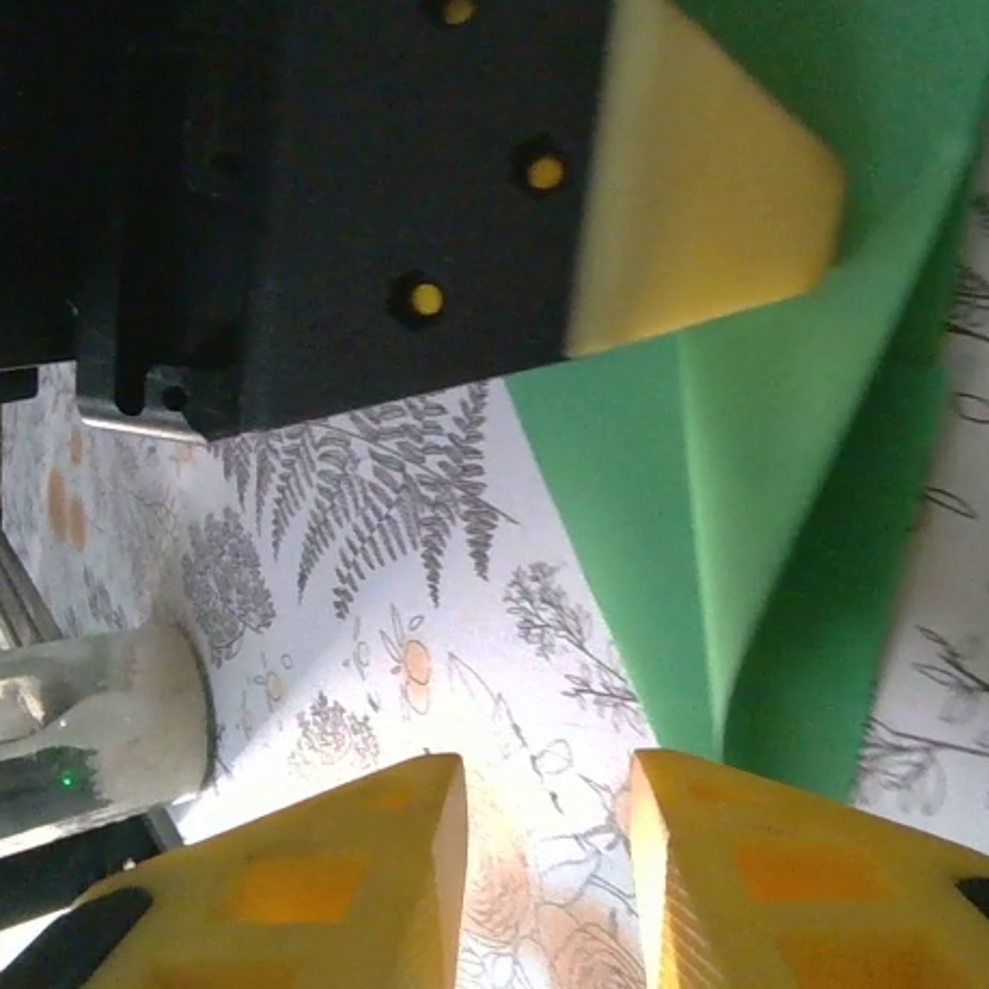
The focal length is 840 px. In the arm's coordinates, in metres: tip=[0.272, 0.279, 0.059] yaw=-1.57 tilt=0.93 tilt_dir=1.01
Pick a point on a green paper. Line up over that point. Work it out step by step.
Green paper: at (735, 516)
Spot straight below the gripper: (775, 709)
Error right in the image ≈ -0.004 m
Error up in the image ≈ 0.029 m
Image right, in the arm's axes = (cos(yaw), sin(yaw)) = (cos(-1.57), sin(-1.57)) = (0.001, -1.000)
Image up, in the arm's axes = (-sin(yaw), cos(yaw)) = (1.000, 0.001)
Move = error right * image right + error up * image up = -0.004 * (0.001, -1.000) + 0.029 * (1.000, 0.001) = (0.029, 0.004) m
New position = tip + move = (0.272, 0.279) + (0.029, 0.004) = (0.301, 0.283) m
Distance to move = sqrt(0.029^2 + 0.004^2) = 0.029 m
Lined up before the move (within 0.02 m)? 0.029 >= 0.02, so no
